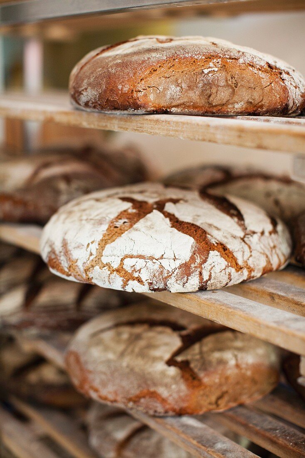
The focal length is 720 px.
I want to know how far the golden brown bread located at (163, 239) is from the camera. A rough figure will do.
84 centimetres.
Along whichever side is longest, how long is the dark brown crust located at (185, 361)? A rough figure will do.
28 centimetres.
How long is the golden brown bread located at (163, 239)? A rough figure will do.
30 centimetres.
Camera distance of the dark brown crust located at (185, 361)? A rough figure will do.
93 centimetres.
